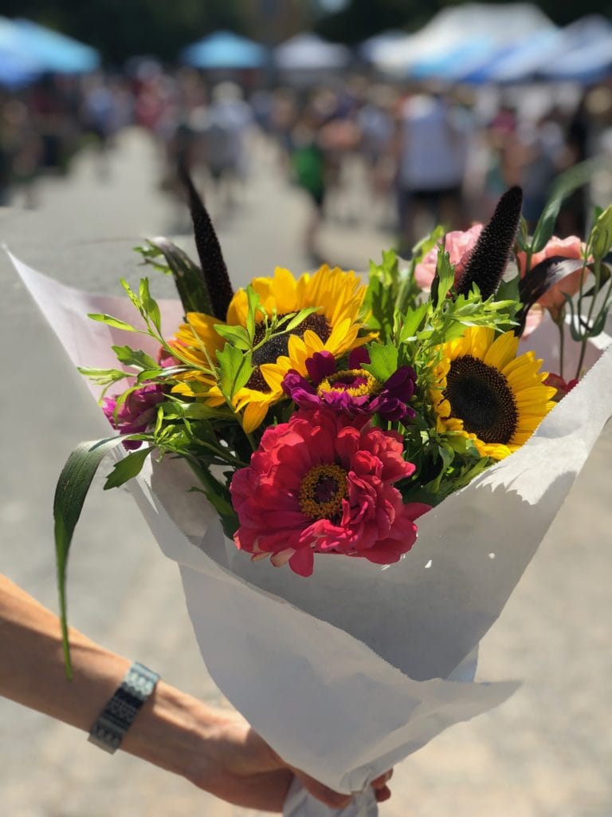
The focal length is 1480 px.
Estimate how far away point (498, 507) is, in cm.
78.9
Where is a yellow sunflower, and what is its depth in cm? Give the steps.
Location: (280, 347)
Opposite edges: (177, 392), (363, 285)
Size in the image = √((363 - 177)² + (392 - 285)²) = 215 px
Actual size ≈ 12.2 cm
Distance = focal length · actual size / size in the image = 1480 · 12.2 / 215 = 84.0 cm
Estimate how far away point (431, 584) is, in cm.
83.5
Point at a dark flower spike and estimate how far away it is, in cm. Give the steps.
Location: (208, 250)
Opposite edges: (182, 163), (225, 319)
Size in the image = √((225 - 182)² + (319 - 163)²) = 162 px
Actual size ≈ 9.4 cm
Distance = focal length · actual size / size in the image = 1480 · 9.4 / 162 = 85.9 cm
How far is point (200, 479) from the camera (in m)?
0.835
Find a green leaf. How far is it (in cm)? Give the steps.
Location: (71, 514)
Opposite edges: (66, 674), (84, 444)
Size in the image = √((84 - 66)² + (674 - 444)²) = 231 px
Actual size ≈ 12.3 cm
Distance = focal length · actual size / size in the image = 1480 · 12.3 / 231 = 78.8 cm
